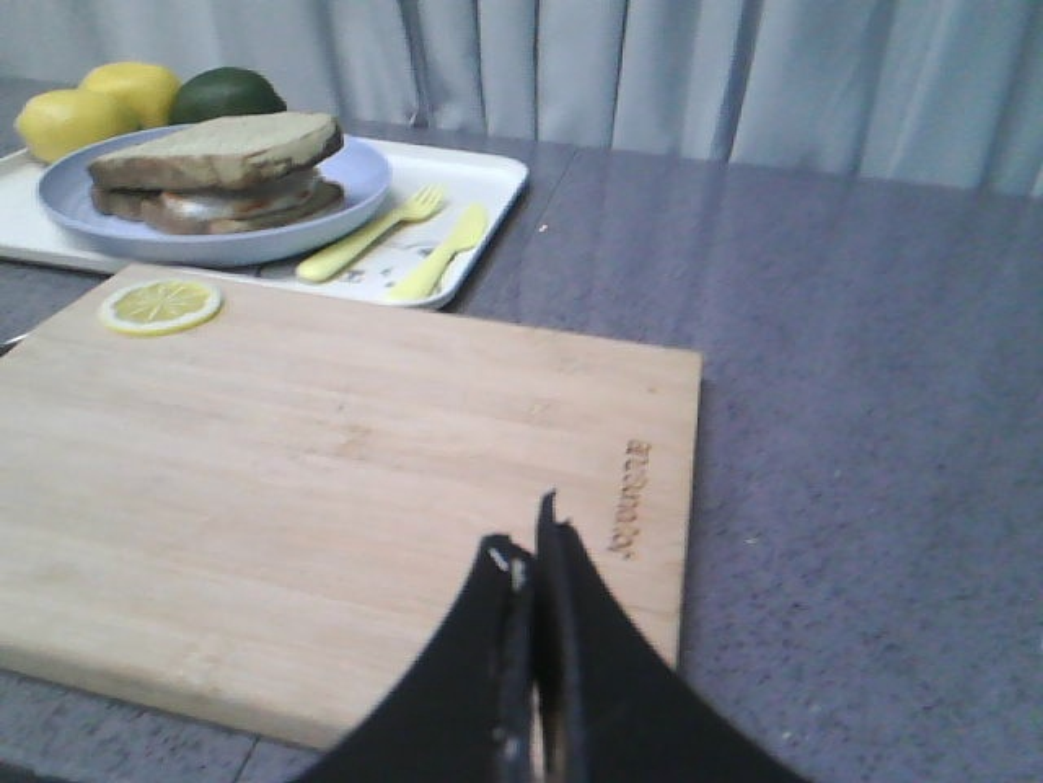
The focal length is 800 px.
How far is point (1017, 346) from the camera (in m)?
0.474
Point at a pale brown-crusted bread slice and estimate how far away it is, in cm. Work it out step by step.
Position in the image: (230, 154)
Edges: (88, 166), (343, 142)
Size in the image = sqrt((343 - 88)^2 + (166 - 142)^2) = 256 px
Physical size: about 16.4 cm
Distance = focal length * physical size / size in the image = 800 * 16.4 / 256 = 51.2 cm
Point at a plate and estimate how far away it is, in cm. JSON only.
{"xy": [360, 167], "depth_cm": 62.2}
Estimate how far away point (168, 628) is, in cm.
25.9
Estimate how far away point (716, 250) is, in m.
0.571
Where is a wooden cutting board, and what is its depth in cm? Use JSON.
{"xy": [251, 498], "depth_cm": 31.0}
